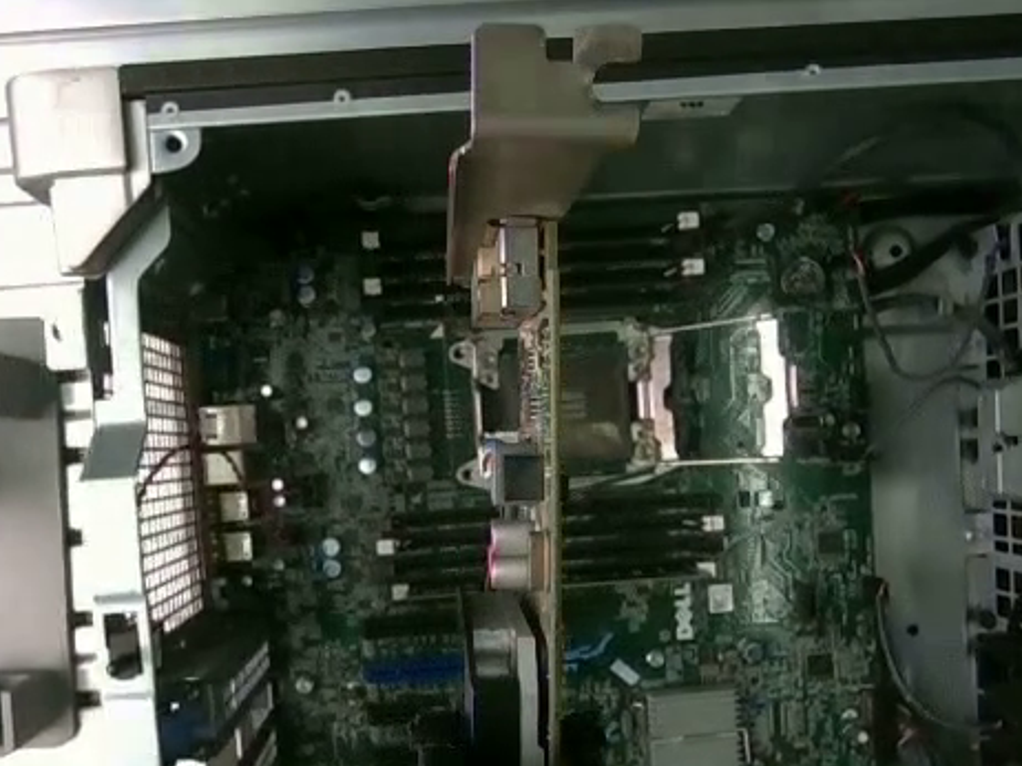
### Could you tell me whether the silver bracket at pixel (78, 140) would fit into a gap 0.086 m wide?
Options: No | Yes
Yes

### Which of the two, the motherboard or the silver bracket at pixel (78, 140), is further from the camera?
Options: the motherboard | the silver bracket
the motherboard

### Can you measure the silver bracket at pixel (78, 140) to the motherboard at pixel (708, 399)?
Options: 0.280 m | 0.550 m | 0.143 m
0.280 m

